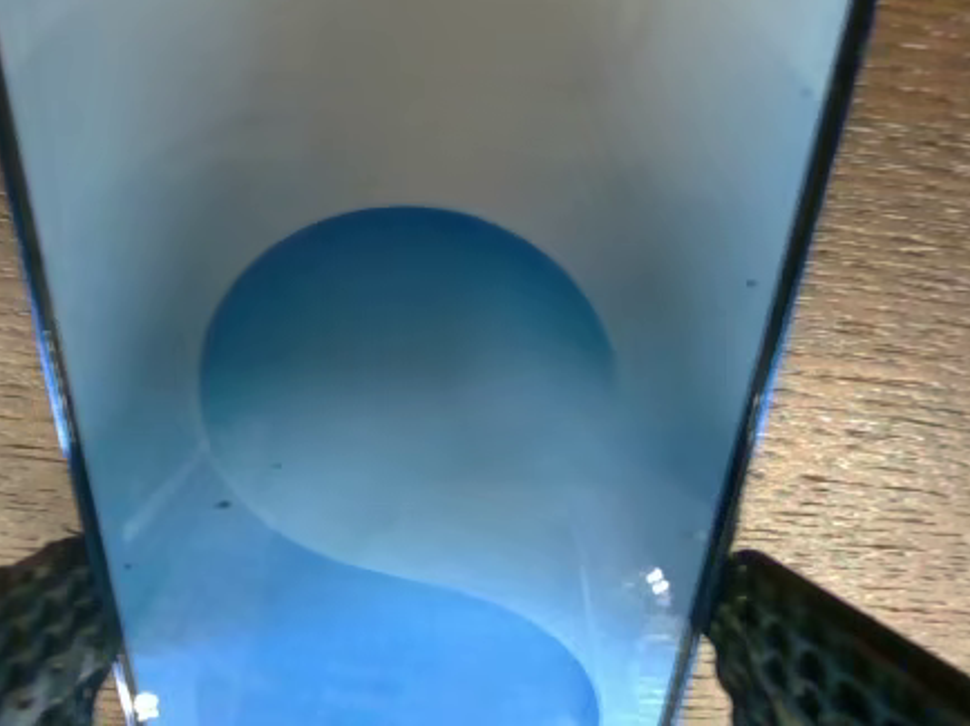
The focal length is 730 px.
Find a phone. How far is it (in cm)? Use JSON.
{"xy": [416, 155], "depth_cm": 7.0}
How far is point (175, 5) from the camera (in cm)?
6.4
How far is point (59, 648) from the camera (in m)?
0.084
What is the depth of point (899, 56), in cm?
7.2
